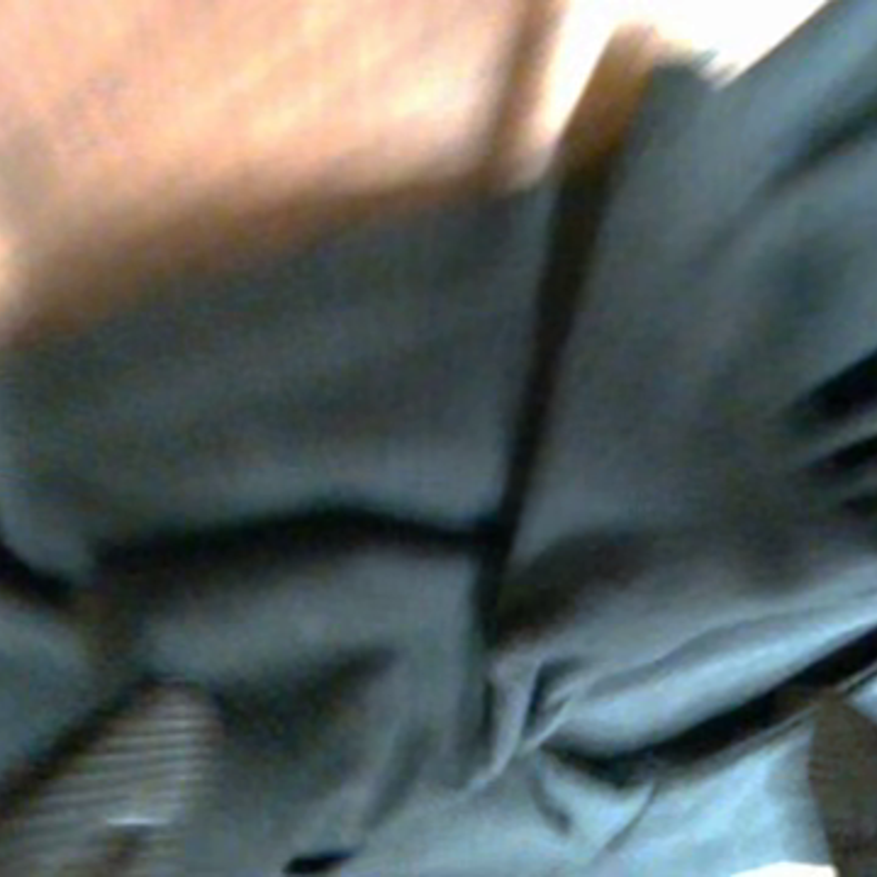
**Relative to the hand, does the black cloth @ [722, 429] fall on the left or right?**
right

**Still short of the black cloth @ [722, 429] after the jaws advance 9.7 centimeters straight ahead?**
no

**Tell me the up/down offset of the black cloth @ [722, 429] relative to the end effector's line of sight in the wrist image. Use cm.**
1.5 centimeters up

